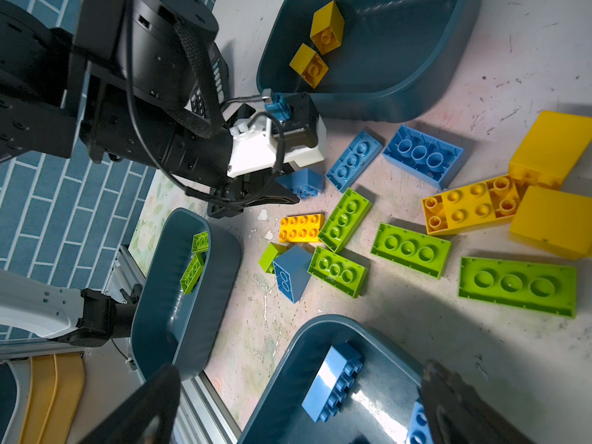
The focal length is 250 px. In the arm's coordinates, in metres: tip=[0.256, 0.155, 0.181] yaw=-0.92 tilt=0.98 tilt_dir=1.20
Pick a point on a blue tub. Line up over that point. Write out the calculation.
Blue tub: at (177, 319)
Spot straight below the gripper: (386, 350)
Gap right in the picture ≈ -0.412 m
Gap up in the picture ≈ 0.022 m
Picture right, in the arm's axes = (cos(yaw), sin(yaw)) = (cos(-0.92), sin(-0.92)) = (0.606, -0.796)
Picture up, in the arm's axes = (-sin(yaw), cos(yaw)) = (0.796, 0.606)
Move = gap right * picture right + gap up * picture up = -0.412 * (0.606, -0.796) + 0.022 * (0.796, 0.606) = (-0.232, 0.341) m
Target = tip + move = (0.256, 0.155) + (-0.232, 0.341) = (0.024, 0.496) m
Length of the move = sqrt((-0.232)^2 + 0.341^2) = 0.412 m
Lined up before moving (within 0.02 m)? 0.412 >= 0.02, so no
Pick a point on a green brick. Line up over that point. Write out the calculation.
Green brick: at (530, 285)
Spot straight below the gripper: (386, 350)
Gap right in the picture ≈ 0.088 m
Gap up in the picture ≈ 0.041 m
Picture right, in the arm's axes = (cos(yaw), sin(yaw)) = (cos(-0.92), sin(-0.92)) = (0.606, -0.796)
Picture up, in the arm's axes = (-sin(yaw), cos(yaw)) = (0.796, 0.606)
Move = gap right * picture right + gap up * picture up = 0.088 * (0.606, -0.796) + 0.041 * (0.796, 0.606) = (0.086, -0.045) m
Target = tip + move = (0.256, 0.155) + (0.086, -0.045) = (0.342, 0.110) m
Length of the move = sqrt(0.086^2 + (-0.045)^2) = 0.097 m
Lined up before moving (within 0.02 m)? 0.097 >= 0.02, so no
